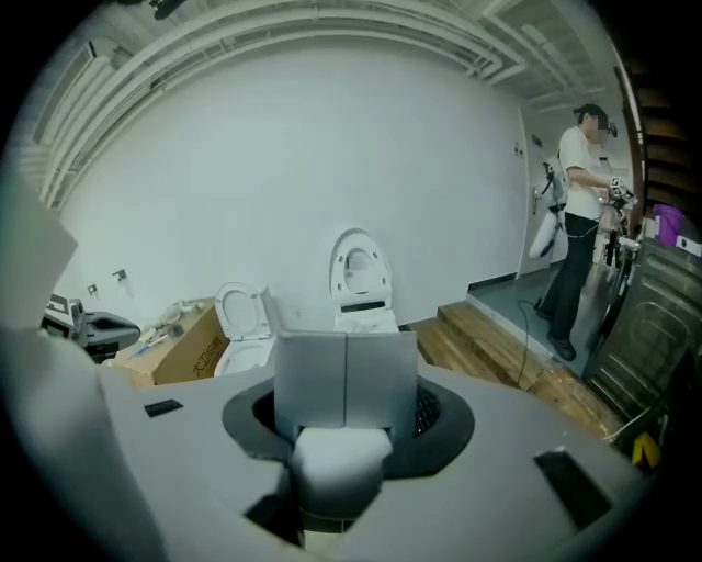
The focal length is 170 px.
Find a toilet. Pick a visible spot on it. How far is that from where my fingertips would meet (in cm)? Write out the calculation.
Where the fingertips would meet: pixel (339, 356), depth ~ 10.7 cm
Toilet: pixel (362, 299), depth ~ 110.7 cm
Forward = object depth - fingertip depth = 110.7 - 10.7 = 100.0 cm
Right of the fingertips ~ 9.1 cm
Down from the fingertips ~ 9.0 cm
Distance = sqrt(forward**2 + right**2 + down**2) = sqrt(100.0**2 + 9.1**2 + 9.0**2) = 100.8 cm
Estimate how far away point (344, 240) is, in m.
1.124
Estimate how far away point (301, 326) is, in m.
1.375
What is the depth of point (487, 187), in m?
1.179
